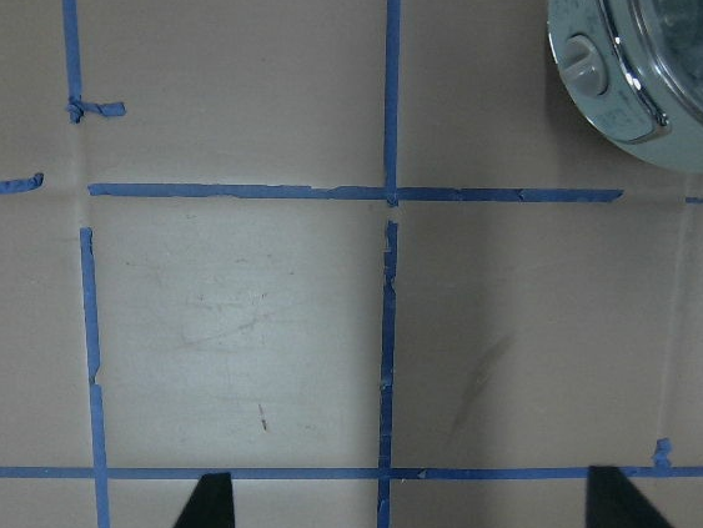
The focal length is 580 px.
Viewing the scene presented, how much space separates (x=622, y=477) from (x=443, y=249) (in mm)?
334

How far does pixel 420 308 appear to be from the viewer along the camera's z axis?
471 millimetres

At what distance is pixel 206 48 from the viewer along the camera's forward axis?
0.437 metres

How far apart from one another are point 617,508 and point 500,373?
1.191ft

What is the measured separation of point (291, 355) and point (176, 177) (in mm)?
168

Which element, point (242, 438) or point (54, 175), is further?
point (242, 438)

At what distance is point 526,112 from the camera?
1.465 feet

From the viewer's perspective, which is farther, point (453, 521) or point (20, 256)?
point (453, 521)

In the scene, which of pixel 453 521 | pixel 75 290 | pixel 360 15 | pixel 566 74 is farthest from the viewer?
pixel 453 521

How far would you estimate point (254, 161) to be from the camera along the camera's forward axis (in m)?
0.451

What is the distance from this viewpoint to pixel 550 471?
1.622 feet

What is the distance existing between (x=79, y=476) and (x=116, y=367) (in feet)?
0.342

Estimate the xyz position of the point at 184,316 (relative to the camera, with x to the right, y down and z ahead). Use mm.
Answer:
(-135, 43, 470)

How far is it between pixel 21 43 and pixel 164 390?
0.287 meters

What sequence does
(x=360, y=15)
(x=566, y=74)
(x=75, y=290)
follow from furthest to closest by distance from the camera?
1. (x=75, y=290)
2. (x=360, y=15)
3. (x=566, y=74)

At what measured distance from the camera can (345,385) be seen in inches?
18.91

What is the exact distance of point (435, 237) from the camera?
1.514 feet

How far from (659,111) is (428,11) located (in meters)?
0.186

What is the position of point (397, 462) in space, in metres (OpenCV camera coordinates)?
(0.040, 0.170, 0.492)

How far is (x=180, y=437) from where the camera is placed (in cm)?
48.6

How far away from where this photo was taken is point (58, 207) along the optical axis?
0.455 m

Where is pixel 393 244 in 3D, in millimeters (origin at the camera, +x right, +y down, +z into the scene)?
(34, -16, 462)

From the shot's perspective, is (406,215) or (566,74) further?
(406,215)
